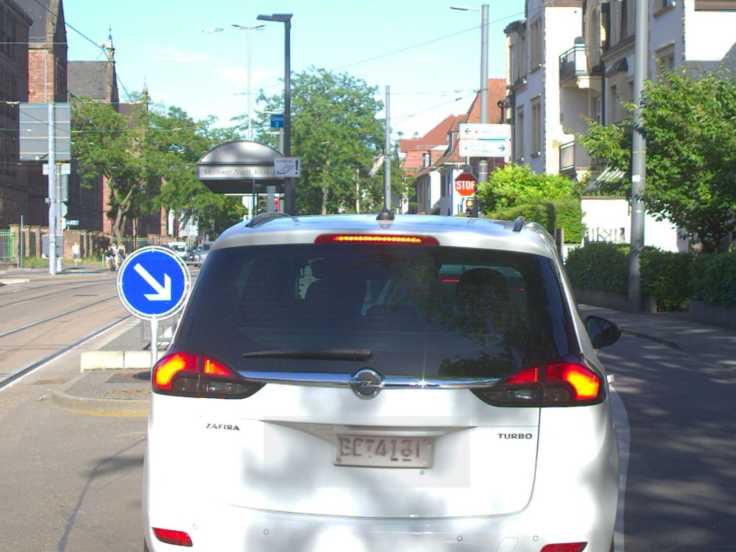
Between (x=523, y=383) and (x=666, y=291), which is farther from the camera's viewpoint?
(x=666, y=291)

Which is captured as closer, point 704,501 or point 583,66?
point 704,501

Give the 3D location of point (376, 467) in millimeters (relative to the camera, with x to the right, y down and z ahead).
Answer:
(30, 666, 5856)

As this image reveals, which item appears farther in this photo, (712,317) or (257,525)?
(712,317)

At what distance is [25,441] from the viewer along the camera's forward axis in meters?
12.7

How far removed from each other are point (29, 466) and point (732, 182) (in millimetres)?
25294

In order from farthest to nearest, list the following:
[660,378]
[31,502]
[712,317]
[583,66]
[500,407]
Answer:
1. [583,66]
2. [712,317]
3. [660,378]
4. [31,502]
5. [500,407]

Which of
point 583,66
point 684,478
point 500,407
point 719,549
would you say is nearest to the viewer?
point 500,407

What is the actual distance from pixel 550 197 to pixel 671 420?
42.3 m

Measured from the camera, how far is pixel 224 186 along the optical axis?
35.4 m

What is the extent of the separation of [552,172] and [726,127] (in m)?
38.0

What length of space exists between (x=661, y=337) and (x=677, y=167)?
8.11 metres

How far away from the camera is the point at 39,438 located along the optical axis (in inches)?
506

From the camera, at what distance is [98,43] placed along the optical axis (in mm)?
34463

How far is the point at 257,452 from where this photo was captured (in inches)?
232

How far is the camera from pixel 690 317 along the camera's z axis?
104 feet

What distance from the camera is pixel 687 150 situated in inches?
1368

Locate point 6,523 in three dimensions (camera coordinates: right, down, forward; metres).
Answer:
(-1.96, 1.33, 9.06)

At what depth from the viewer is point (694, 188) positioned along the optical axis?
3436 cm

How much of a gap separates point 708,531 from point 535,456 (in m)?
3.87

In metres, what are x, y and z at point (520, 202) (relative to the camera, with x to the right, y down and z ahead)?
(5.14, -2.47, 56.67)

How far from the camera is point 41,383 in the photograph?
17.9 meters

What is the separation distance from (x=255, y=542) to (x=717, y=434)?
8805 mm
